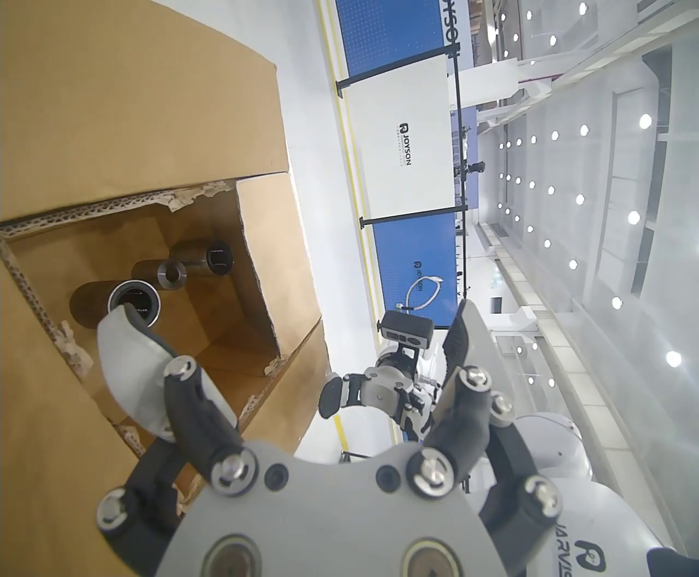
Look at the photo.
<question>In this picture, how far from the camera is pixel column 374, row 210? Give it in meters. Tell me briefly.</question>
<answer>Pixel column 374, row 210 appears at a camera distance of 3.001 meters.</answer>
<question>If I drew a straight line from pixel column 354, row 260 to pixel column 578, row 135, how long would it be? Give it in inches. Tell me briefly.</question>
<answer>The real-world distance between pixel column 354, row 260 and pixel column 578, row 135 is approximately 229.9 inches.</answer>
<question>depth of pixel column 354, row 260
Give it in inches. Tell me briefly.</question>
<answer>Pixel column 354, row 260 has a depth from the camera of 118.1 inches.</answer>
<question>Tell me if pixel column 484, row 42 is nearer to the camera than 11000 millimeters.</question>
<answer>Yes.</answer>
